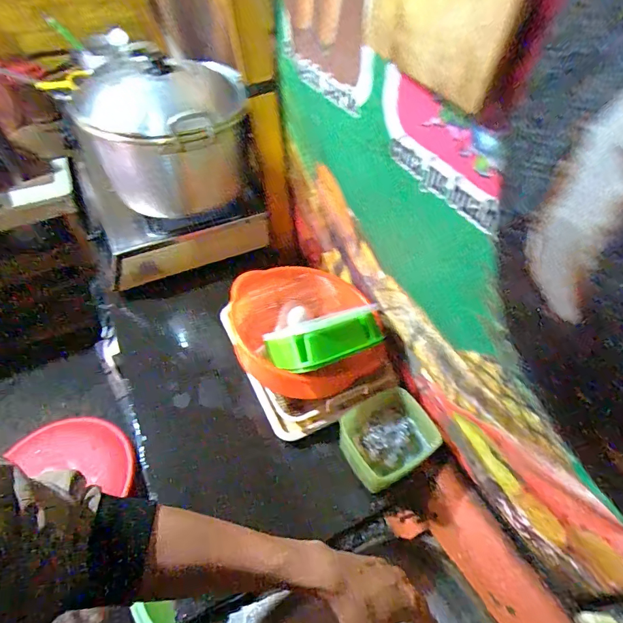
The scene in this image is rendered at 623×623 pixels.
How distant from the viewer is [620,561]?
16.49 inches

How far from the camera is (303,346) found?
0.591m

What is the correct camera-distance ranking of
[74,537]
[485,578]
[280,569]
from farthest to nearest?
[485,578], [280,569], [74,537]

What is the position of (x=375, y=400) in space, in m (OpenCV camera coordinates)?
(0.106, 0.147, 0.651)

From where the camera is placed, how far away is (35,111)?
136.5 cm

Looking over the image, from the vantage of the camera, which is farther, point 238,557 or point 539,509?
point 539,509

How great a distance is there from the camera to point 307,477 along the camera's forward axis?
0.674 metres

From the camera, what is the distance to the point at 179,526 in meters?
0.370

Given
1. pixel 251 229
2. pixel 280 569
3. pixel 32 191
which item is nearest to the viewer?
pixel 280 569

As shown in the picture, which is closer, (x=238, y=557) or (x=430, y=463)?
(x=238, y=557)

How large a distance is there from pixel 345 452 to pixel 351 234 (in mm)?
353

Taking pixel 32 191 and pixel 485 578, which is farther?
pixel 32 191

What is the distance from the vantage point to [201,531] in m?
0.374

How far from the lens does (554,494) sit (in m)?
0.447

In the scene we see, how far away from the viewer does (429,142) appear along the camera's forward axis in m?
0.390

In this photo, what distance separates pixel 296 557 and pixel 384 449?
0.266 metres

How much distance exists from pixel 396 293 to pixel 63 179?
130.5 cm

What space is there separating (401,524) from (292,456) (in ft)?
0.666

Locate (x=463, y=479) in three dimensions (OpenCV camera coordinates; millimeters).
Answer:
(235, 260, 612)

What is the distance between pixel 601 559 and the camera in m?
0.438

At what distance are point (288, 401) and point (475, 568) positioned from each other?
364 millimetres

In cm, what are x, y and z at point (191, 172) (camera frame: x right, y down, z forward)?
(-22.8, -26.4, 74.8)

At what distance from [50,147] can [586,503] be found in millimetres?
1785
